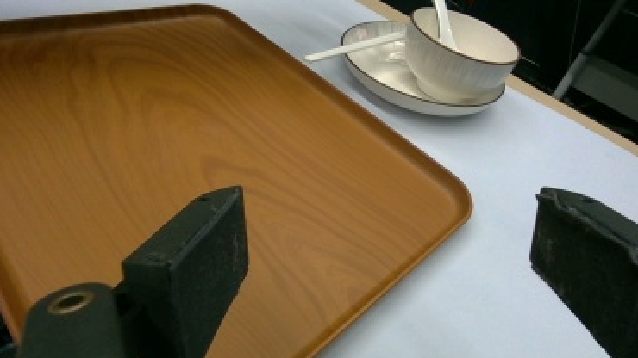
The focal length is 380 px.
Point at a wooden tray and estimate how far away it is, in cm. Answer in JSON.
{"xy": [156, 107], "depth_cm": 29.2}
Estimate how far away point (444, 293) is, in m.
0.231
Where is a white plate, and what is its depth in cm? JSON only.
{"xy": [378, 66], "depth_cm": 42.1}
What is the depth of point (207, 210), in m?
0.082
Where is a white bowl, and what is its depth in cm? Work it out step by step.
Location: (456, 74)
Edges: (405, 41), (507, 75)
Size in pixels = sqrt((507 - 405)**2 + (75 - 41)**2) = 108 px
Real size ~ 10.0 cm
Distance = focal length * real size / size in pixels = 380 * 10.0 / 108 = 35.2 cm
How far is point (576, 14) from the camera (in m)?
1.602
